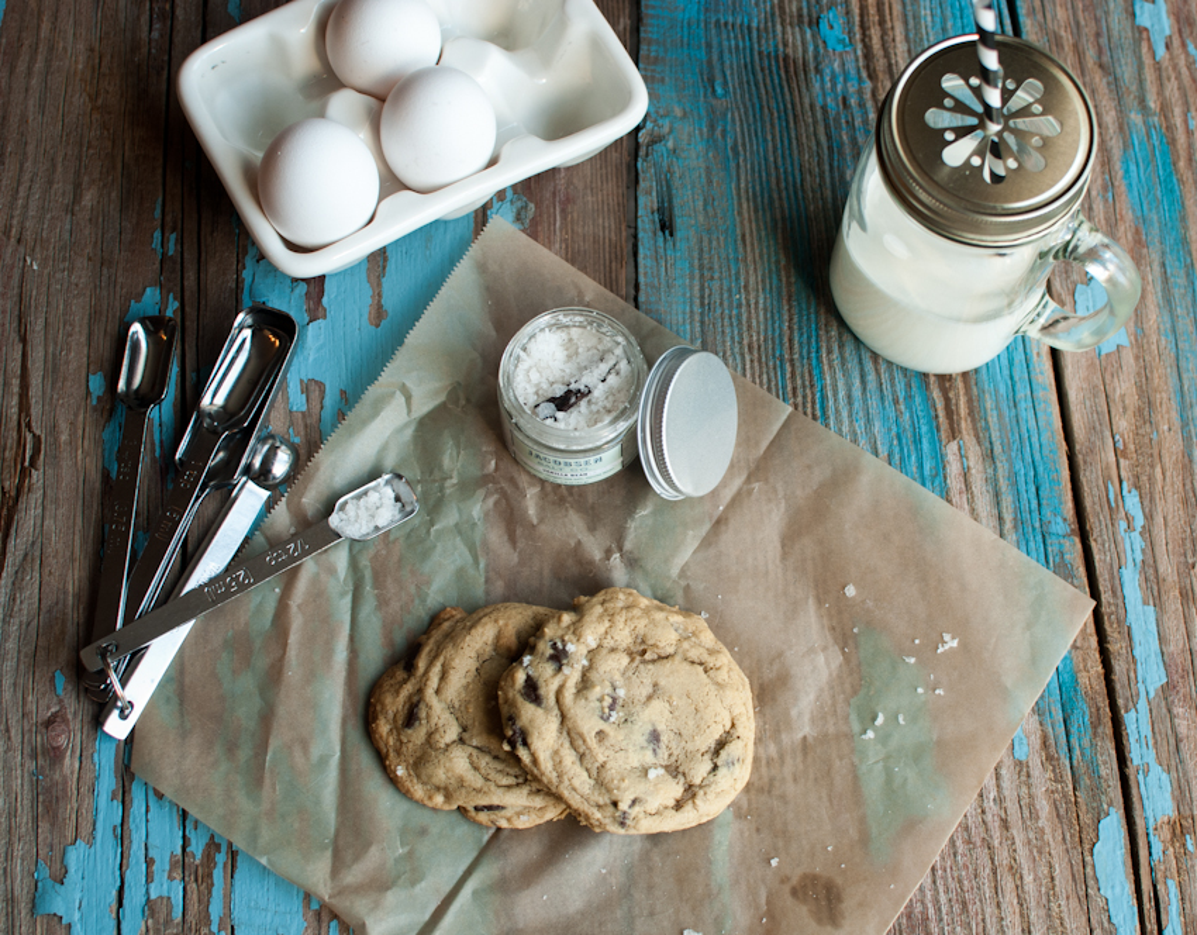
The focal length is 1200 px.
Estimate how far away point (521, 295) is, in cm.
45.7
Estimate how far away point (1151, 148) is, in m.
0.480
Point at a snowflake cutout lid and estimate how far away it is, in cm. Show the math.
Pixel: (959, 140)
Edge pixels: (878, 126), (1092, 159)
Span in the image = sqrt((1092 - 878)^2 + (159 - 126)^2) = 217 px
Physical span ≈ 6.5 cm
Depth = focal length * physical span / span in the image = 1200 * 6.5 / 217 = 35.9 cm
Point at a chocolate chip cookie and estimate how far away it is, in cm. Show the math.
Pixel: (631, 716)
Edge pixels: (530, 648), (741, 786)
Span in the image = sqrt((741 - 530)^2 + (786 - 648)^2) = 252 px
Physical span ≈ 8.5 cm
Depth = focal length * physical span / span in the image = 1200 * 8.5 / 252 = 40.5 cm
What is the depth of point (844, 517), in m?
0.443
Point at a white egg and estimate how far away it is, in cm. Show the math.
Pixel: (317, 182)
Edge pixels: (317, 117), (318, 245)
Span in the image = sqrt((318 - 317)^2 + (245 - 117)^2) = 128 px
Physical span ≈ 4.3 cm
Depth = focal length * physical span / span in the image = 1200 * 4.3 / 128 = 40.3 cm
